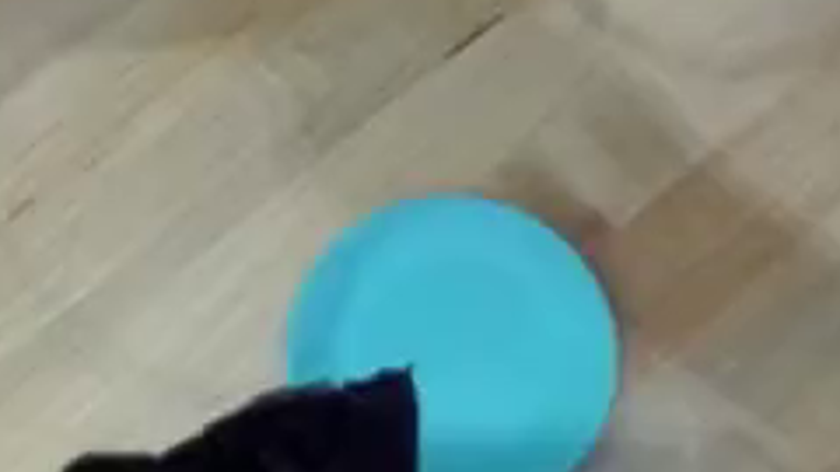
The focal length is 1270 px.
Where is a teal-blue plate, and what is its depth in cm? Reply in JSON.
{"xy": [453, 354], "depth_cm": 44.5}
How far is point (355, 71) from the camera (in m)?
0.472
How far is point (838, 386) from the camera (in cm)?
45.1
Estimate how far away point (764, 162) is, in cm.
46.8
